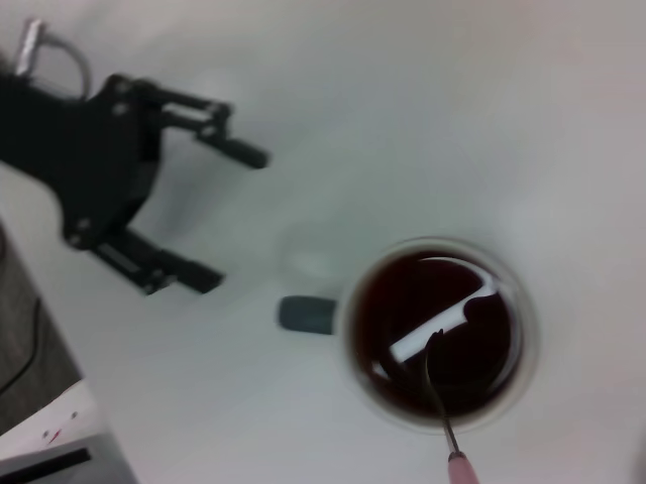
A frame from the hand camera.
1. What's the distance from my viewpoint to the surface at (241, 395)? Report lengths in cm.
35.2 cm
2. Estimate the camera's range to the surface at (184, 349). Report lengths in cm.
36.3 cm
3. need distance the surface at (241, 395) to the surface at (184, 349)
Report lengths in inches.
1.8 in
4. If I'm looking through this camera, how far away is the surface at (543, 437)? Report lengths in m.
0.314 m
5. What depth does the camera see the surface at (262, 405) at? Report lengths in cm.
34.8 cm
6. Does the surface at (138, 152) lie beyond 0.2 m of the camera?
Yes
